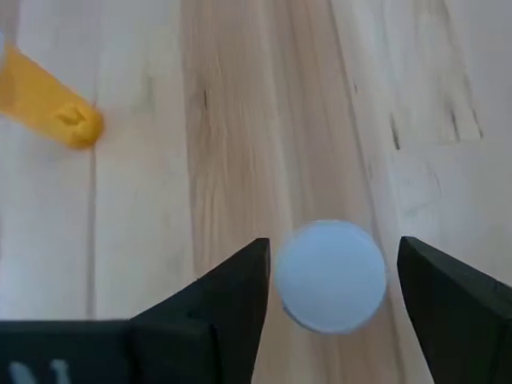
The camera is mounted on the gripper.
Prompt: In the tool frame, what's the up-or-down component of the offset to the small orange bottle at (5, 83) from the tool axis?
Response: up 5.0 centimeters

Prompt: What left-right shift would put the TCP in line with the small orange bottle at (5, 83)?
Response: left 11.1 centimeters

Prompt: How far left or right should I steer the arm to line up with the white cap at (331, 271)?
Response: left 0.4 centimeters

Prompt: Estimate depth: the white cap at (331, 271).
Response: 8.1 centimeters

Prompt: Quick check: fingertips to the small orange bottle at (5, 83), along the approach axis, how far?
Response: 2.4 centimeters

